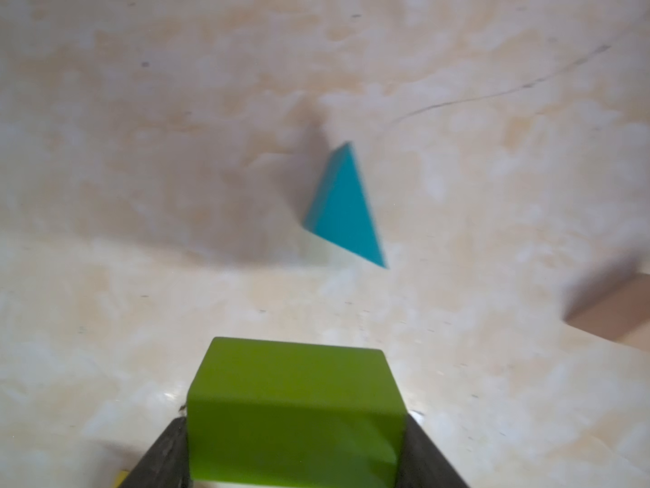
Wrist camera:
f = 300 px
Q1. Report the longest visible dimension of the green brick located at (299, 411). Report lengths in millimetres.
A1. 59 mm

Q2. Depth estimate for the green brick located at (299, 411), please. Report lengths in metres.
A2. 0.081 m

